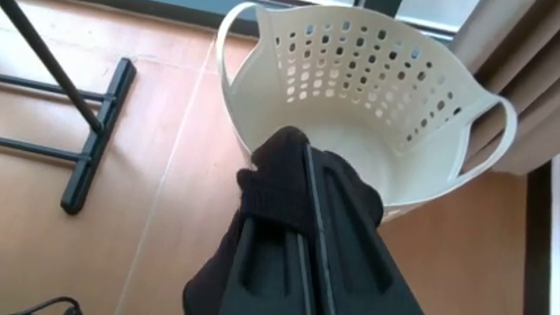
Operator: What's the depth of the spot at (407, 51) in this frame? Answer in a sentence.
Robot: The camera is 78.9 centimeters from the spot at (407, 51).
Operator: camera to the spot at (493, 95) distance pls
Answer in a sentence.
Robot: That's 67.7 centimeters.
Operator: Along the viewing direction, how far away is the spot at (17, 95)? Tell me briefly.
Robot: About 106.0 centimeters from the camera.
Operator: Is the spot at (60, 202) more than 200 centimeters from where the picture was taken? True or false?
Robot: False.
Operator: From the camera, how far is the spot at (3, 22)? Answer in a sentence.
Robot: I'd estimate 113.6 centimeters.
